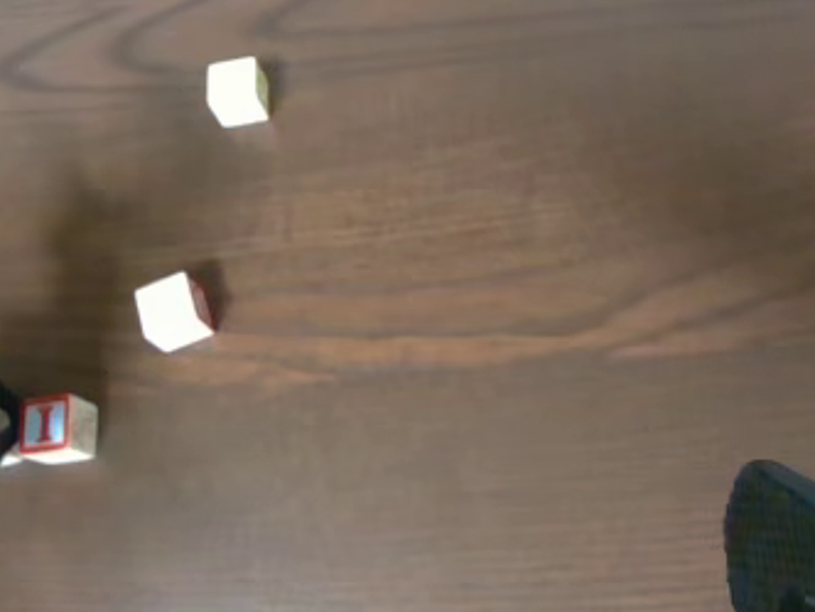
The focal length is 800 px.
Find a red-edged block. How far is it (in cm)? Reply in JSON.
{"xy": [60, 428], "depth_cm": 41.6}
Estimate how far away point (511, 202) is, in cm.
44.7
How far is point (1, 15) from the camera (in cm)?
60.4
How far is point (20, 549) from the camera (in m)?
0.429
